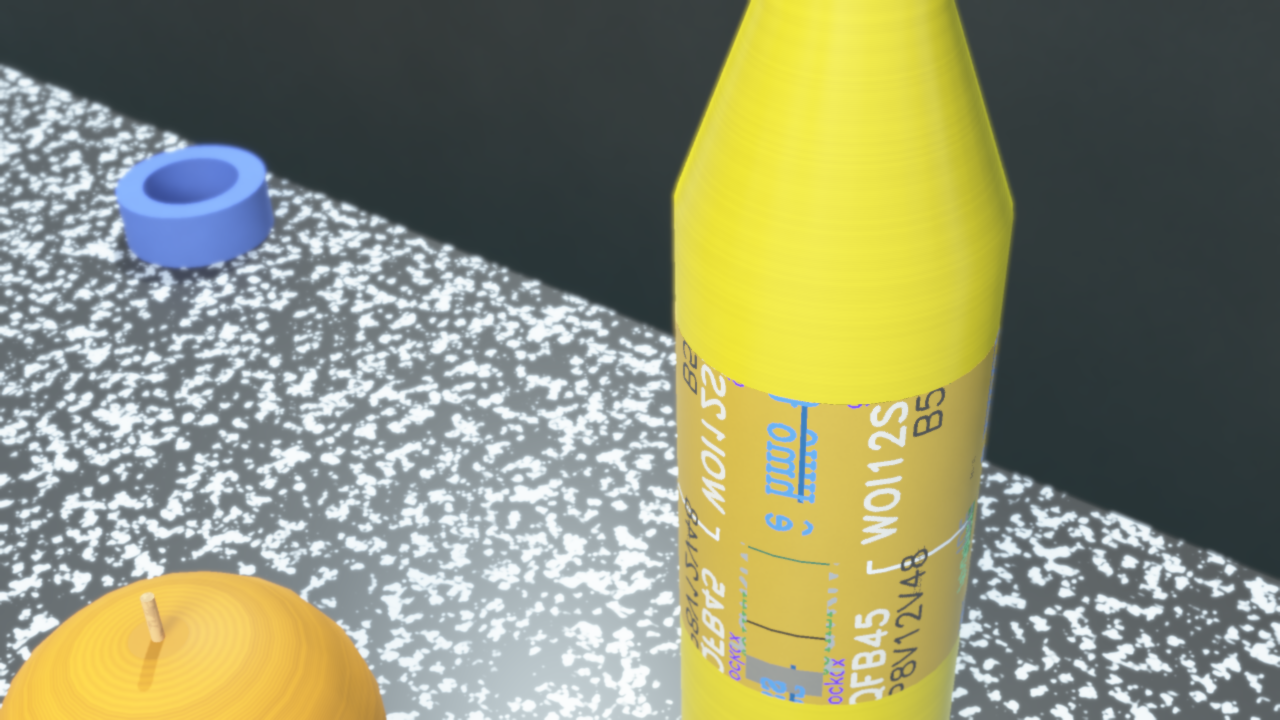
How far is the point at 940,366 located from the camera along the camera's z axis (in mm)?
275

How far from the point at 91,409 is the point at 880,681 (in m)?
0.264

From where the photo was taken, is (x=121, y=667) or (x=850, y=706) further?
(x=850, y=706)

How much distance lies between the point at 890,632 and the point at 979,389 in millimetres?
53

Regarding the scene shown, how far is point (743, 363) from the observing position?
0.278 metres

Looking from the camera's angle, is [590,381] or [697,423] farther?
[590,381]

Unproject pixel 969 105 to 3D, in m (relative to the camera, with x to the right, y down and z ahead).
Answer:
(0.054, -0.042, 0.263)

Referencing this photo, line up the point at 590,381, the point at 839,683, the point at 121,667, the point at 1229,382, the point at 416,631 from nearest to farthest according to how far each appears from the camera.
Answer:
the point at 121,667, the point at 839,683, the point at 416,631, the point at 590,381, the point at 1229,382

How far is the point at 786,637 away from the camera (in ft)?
1.016

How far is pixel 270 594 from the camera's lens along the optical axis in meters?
0.313

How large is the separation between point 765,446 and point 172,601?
117 mm

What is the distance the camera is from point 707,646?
32.7 cm

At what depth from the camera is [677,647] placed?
38.7 cm

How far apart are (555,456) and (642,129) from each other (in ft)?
1.532

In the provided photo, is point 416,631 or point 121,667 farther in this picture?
point 416,631

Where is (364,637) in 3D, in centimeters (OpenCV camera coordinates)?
(-6.7, 6.8, 39.3)

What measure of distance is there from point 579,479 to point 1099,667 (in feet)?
0.474

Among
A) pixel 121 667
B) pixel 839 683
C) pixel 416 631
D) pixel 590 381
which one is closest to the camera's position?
pixel 121 667

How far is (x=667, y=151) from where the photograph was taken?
34.81 inches

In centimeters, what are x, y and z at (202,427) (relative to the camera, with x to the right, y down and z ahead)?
(-12.6, 1.9, 46.2)

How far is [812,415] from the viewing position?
10.91 inches

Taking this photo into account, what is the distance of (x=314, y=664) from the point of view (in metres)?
0.302

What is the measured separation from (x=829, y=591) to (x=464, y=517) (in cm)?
15.2
